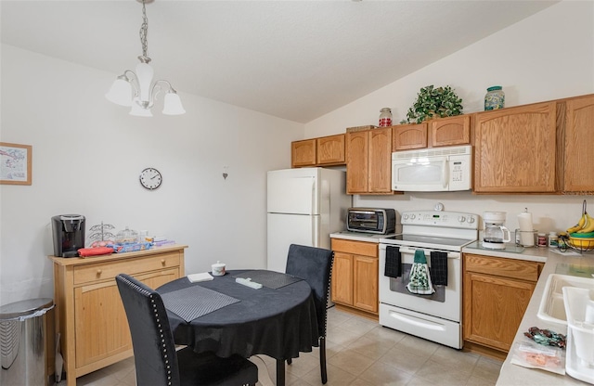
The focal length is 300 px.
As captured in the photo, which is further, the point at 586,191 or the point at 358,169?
the point at 358,169

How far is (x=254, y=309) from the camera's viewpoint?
155cm

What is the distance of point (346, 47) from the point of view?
108 inches

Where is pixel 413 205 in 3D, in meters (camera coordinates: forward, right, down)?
(3.50, 1.35, 0.15)

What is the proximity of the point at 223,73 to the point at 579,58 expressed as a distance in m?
3.09

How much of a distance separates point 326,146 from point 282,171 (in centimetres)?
66

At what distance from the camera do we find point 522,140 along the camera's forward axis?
2521 millimetres

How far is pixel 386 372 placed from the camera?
2336 millimetres

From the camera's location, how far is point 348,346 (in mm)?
2736

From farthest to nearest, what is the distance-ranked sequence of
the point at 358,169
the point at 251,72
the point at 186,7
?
the point at 358,169, the point at 251,72, the point at 186,7

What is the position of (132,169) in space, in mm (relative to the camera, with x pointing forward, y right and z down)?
(2754, -1503, -216)

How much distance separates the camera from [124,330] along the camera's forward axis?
235cm

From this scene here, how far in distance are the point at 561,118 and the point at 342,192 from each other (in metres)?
2.20

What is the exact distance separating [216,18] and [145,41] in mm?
560

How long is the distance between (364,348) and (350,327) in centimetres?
44

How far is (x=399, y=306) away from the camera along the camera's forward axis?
2.99 metres

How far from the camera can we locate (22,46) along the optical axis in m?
2.17

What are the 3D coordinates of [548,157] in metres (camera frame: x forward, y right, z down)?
(2.41, 2.01, -0.29)

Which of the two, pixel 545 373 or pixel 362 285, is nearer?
pixel 545 373

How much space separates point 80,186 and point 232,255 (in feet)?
5.51

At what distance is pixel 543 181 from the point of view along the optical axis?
2434 mm

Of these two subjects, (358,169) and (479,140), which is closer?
(479,140)

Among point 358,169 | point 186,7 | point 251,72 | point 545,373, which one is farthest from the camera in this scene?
point 358,169
